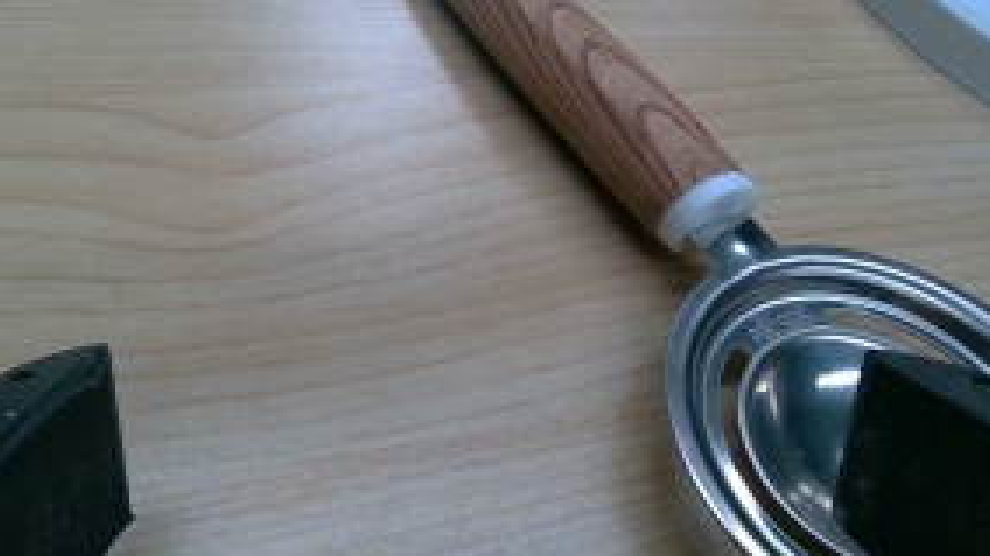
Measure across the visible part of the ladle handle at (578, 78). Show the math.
Actual size: about 1.9 cm
Opposite edges: (543, 111), (617, 43)
Apparent size = sqrt((617 - 543)^2 + (111 - 43)^2) = 100 px
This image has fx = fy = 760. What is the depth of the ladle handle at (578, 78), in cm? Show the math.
Distance = focal length * actual size / apparent size = 760 * 1.9 / 100 = 14.4 cm
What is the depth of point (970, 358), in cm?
13.2
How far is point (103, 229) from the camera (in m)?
0.135
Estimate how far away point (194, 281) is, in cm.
13.2
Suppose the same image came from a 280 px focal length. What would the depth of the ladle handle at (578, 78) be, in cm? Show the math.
Distance = focal length * actual size / apparent size = 280 * 1.9 / 100 = 5.3 cm
